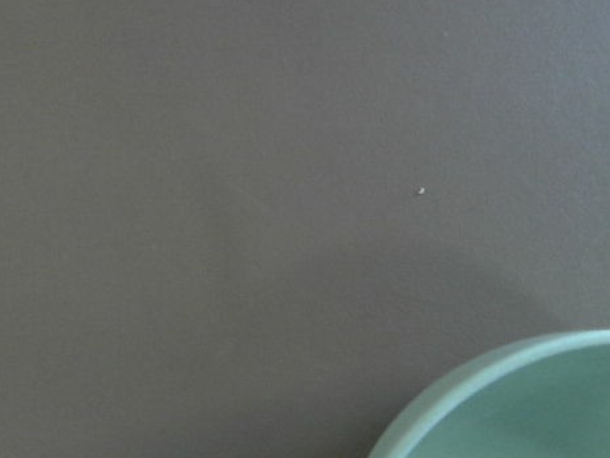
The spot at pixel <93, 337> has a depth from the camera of 0.176 meters.
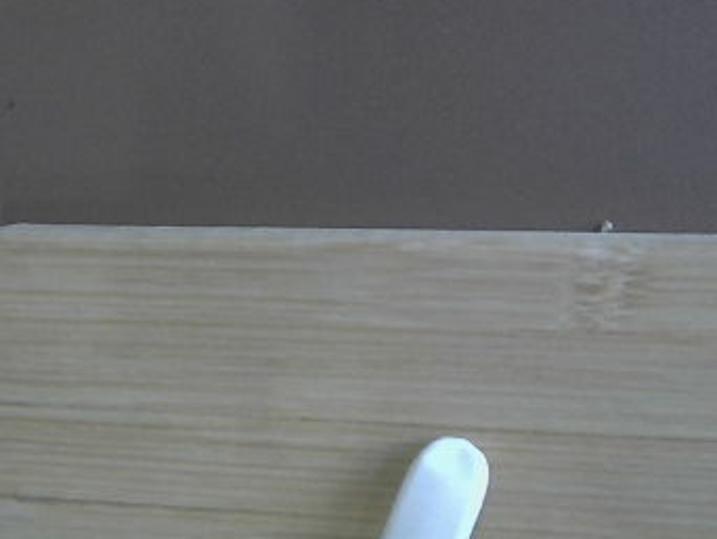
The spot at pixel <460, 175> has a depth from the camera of 0.220 meters.
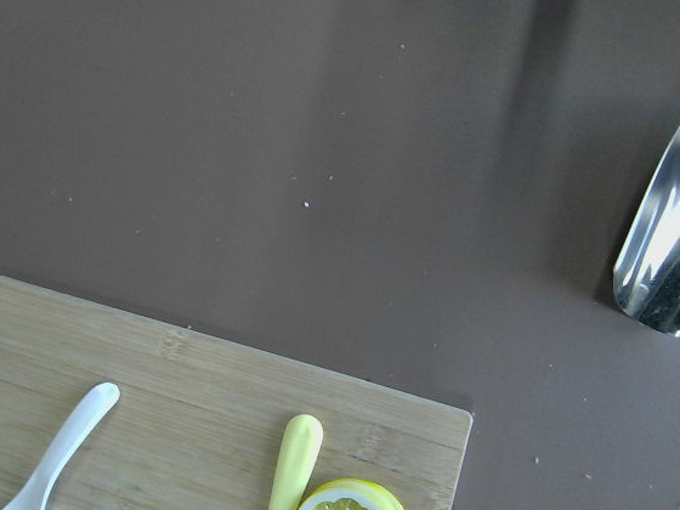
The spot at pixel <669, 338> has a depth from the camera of 0.319 meters.
